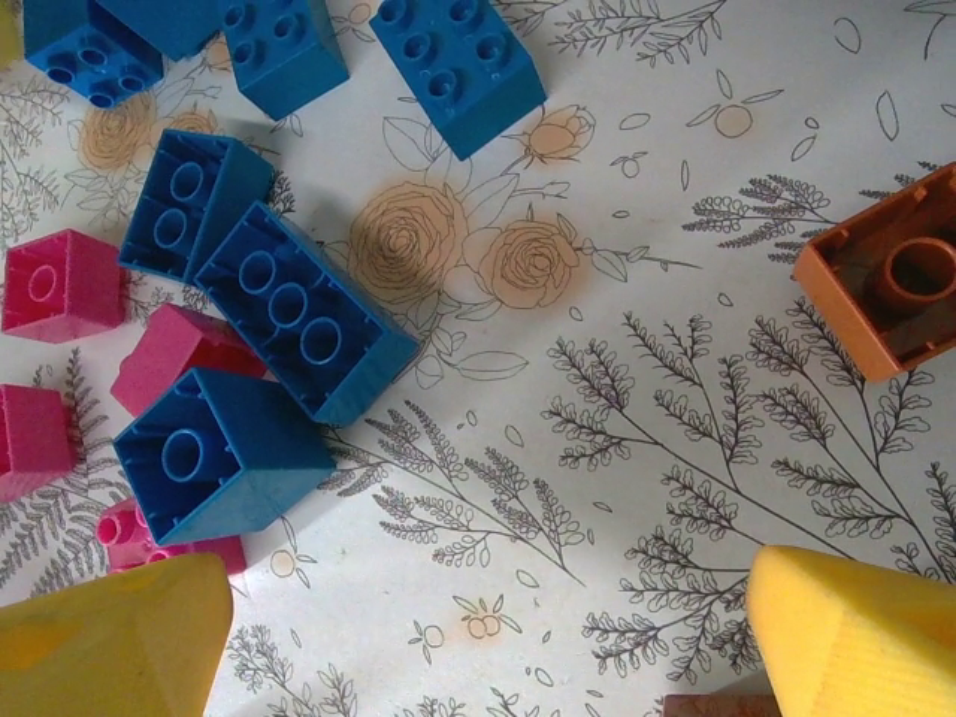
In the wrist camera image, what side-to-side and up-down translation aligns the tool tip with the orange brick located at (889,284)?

8.1 centimeters right, 3.6 centimeters up

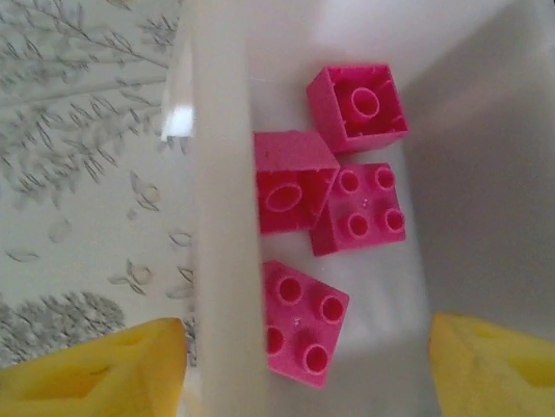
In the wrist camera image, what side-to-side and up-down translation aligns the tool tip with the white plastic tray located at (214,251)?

1.7 centimeters left, 3.0 centimeters up

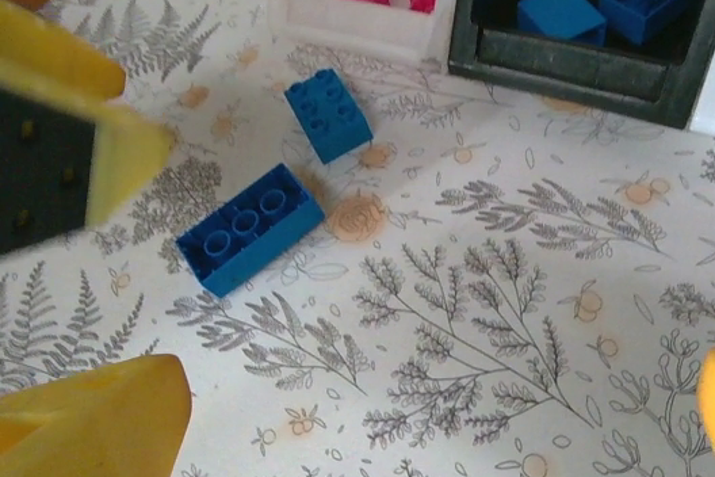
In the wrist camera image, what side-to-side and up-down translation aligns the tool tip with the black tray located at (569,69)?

6.4 centimeters right, 1.1 centimeters up

